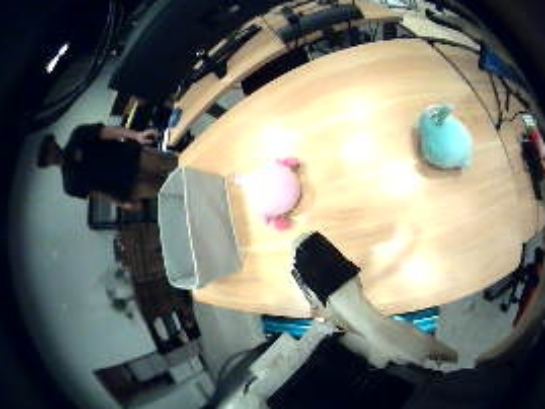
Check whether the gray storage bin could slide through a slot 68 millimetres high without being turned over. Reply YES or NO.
NO
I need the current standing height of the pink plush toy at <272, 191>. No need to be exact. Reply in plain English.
It stands 95 millimetres high.
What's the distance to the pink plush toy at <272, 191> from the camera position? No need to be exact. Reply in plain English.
307 millimetres from the camera.
